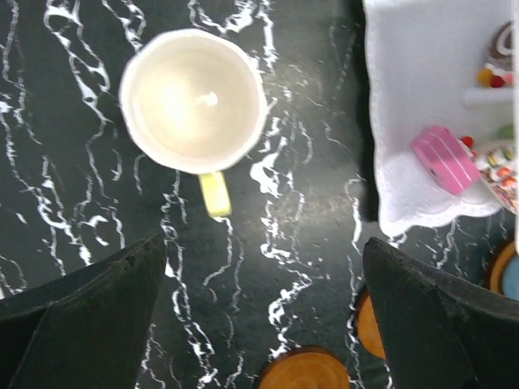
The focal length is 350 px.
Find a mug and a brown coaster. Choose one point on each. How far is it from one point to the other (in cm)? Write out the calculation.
Mug: at (192, 96), depth ~ 24.0 cm
Brown coaster: at (306, 369), depth ~ 39.3 cm
Offset in the image plane ~ 27.9 cm
Depth offset = 39.3 - 24.0 = 15.3 cm
Distance = sqrt(offset in the image plane**2 + depth offset**2) = sqrt(27.9**2 + 15.3**2) = 31.8 cm
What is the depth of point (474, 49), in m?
0.347
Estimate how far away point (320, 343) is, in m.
0.399
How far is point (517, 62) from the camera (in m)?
0.201
